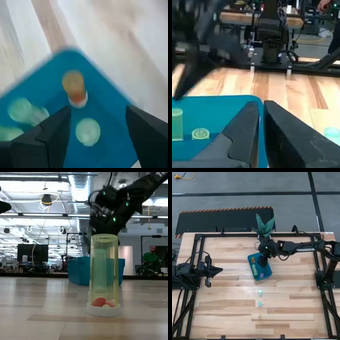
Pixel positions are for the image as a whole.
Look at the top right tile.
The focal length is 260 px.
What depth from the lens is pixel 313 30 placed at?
12.056 feet

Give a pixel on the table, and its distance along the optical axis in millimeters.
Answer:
(293,101), 586 millimeters

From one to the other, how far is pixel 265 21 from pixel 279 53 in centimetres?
10.9

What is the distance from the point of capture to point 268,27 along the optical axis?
71.3 cm

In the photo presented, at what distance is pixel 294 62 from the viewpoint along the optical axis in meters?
0.784

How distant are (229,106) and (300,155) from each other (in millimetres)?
369

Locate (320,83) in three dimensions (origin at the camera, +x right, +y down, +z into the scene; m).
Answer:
(0.175, -0.002, 0.705)

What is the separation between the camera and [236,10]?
6.889 ft

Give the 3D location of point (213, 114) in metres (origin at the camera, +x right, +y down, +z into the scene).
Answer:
(-0.072, 0.050, 0.426)

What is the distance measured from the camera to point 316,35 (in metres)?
3.772

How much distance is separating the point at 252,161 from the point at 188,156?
27.9 cm

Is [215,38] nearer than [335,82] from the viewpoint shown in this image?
Yes

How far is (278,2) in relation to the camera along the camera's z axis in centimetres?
67.0

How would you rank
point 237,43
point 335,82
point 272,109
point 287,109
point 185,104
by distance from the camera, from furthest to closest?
point 335,82, point 287,109, point 185,104, point 237,43, point 272,109

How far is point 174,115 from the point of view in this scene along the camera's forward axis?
1.198 ft

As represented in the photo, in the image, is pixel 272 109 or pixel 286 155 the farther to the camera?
pixel 272 109

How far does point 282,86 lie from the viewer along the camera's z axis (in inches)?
25.95

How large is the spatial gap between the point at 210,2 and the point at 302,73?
0.466 metres
